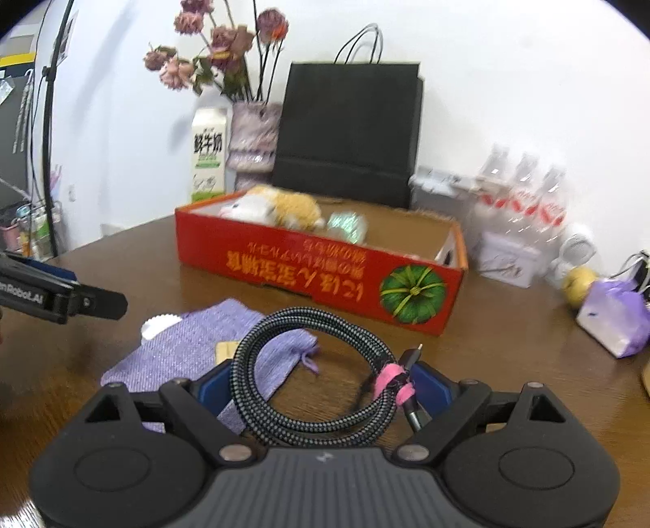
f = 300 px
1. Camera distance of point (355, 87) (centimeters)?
42.6 centimeters
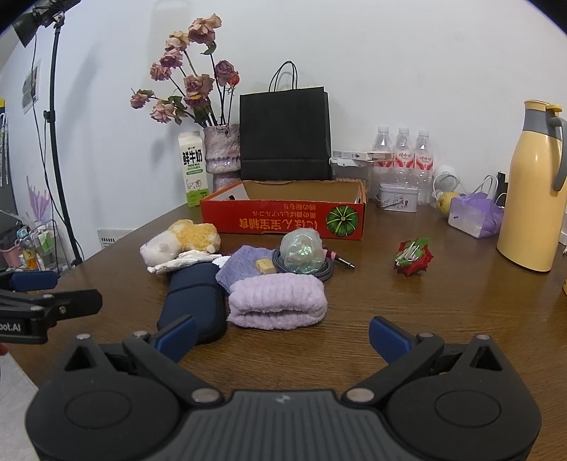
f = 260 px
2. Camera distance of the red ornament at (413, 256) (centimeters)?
33.8 centimeters
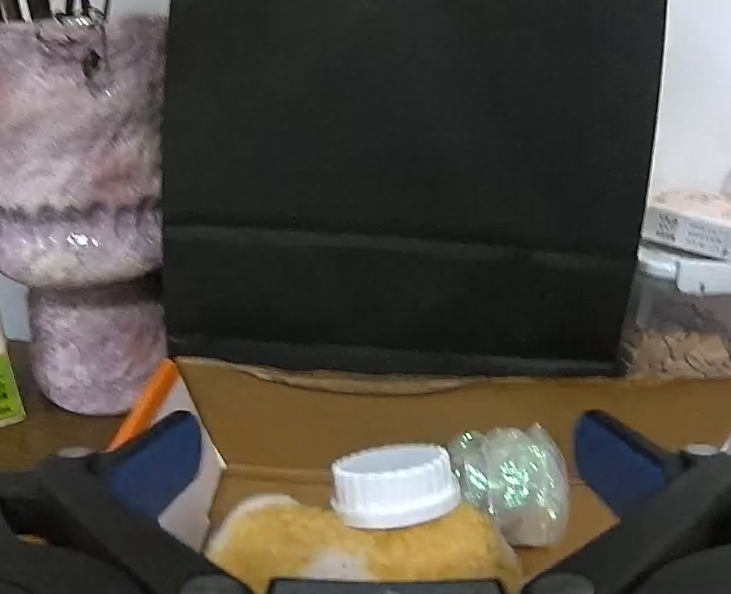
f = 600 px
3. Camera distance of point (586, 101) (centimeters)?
26.7 centimeters
